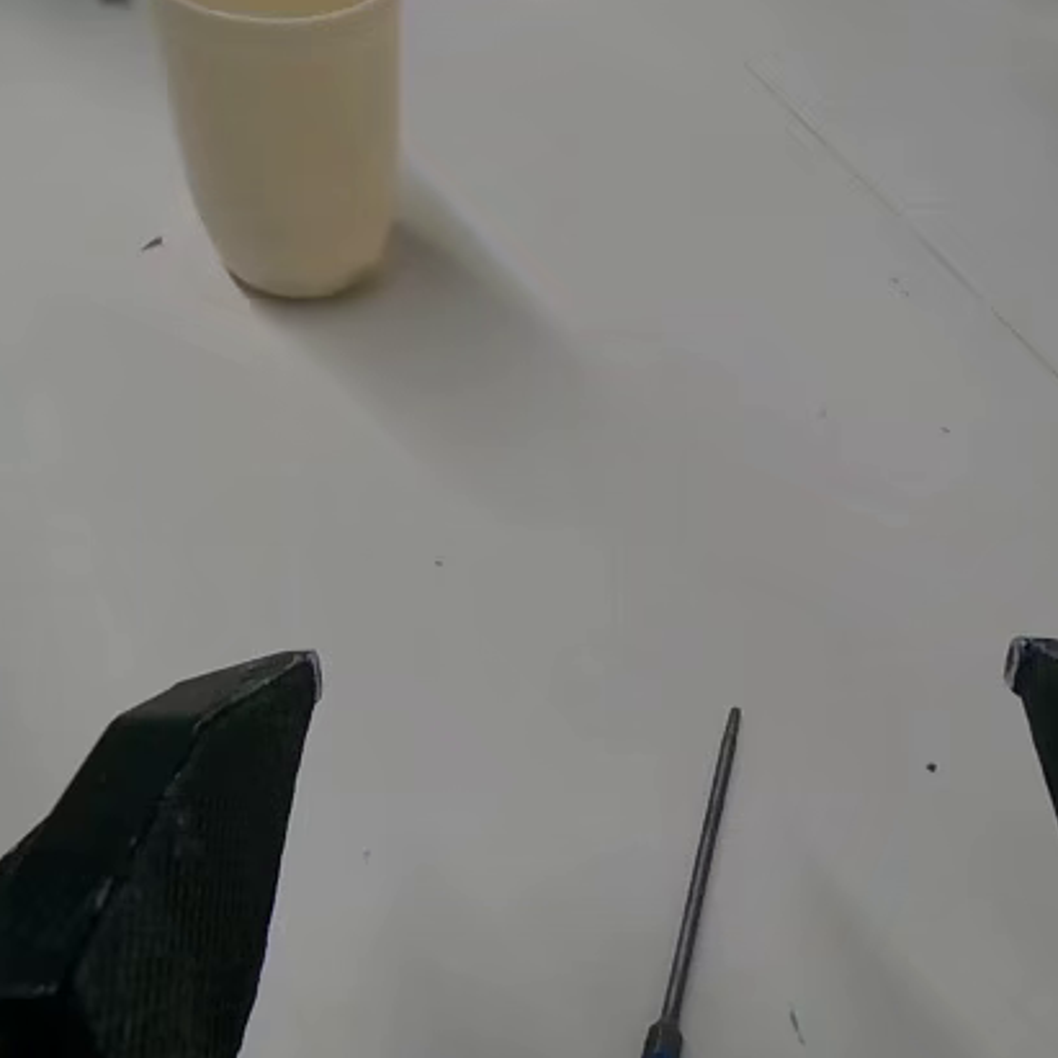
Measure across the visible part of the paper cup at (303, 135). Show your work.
Actual size ≈ 5.4 cm
Endpoints: (178, 135), (397, 135)
Apparent size = 397 - 178 = 219 px
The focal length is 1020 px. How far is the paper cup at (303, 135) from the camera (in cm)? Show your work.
Depth = focal length × actual size / apparent size = 1020 × 5.4 / 219 = 25.2 cm
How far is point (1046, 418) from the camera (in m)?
0.31
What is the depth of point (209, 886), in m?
0.07
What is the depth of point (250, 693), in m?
0.09
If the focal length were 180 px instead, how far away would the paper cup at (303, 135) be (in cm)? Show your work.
Depth = focal length × actual size / apparent size = 180 × 5.4 / 219 = 4.4 cm
